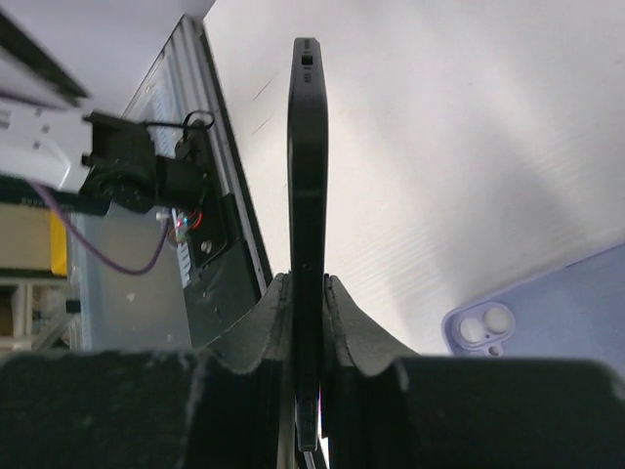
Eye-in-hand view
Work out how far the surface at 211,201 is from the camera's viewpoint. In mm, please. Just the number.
458
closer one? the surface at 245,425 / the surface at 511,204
surface at 245,425
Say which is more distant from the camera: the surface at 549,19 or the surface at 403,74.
surface at 403,74
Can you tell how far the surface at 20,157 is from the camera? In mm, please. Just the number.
339
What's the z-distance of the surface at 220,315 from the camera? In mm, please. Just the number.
428
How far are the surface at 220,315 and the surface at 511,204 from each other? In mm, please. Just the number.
318
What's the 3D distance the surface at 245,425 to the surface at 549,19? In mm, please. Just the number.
292
